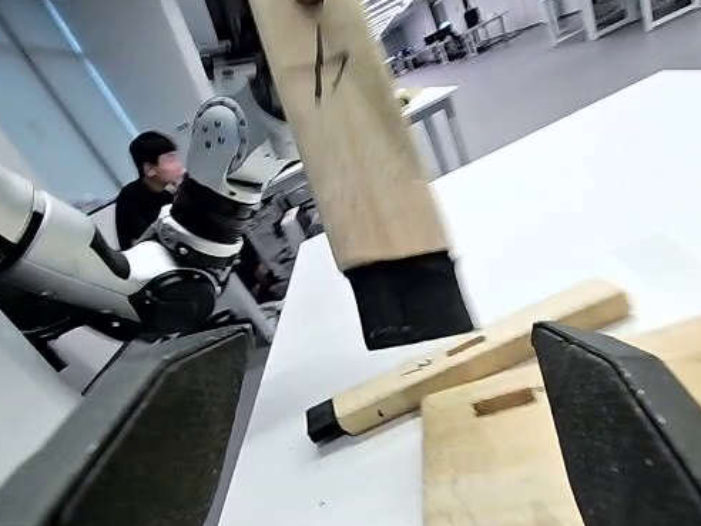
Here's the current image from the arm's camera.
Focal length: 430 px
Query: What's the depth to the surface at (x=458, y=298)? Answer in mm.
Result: 149mm
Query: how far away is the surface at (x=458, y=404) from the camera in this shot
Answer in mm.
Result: 250mm
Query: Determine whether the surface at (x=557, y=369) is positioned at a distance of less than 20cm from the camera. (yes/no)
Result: Yes
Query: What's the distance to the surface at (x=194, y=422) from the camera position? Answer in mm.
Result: 74mm
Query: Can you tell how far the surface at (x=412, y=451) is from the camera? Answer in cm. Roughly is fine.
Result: 27cm
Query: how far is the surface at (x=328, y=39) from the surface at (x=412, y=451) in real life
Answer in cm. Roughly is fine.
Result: 23cm
